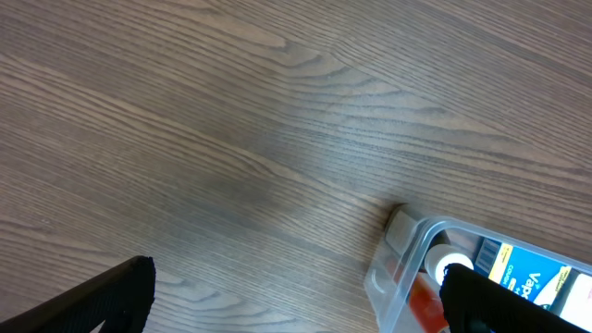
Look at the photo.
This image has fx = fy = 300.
[INFO] the container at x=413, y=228 forward separation from fingertips along the gripper's axis: 143 mm
[INFO] the container lateral offset relative to the gripper: 102 mm right
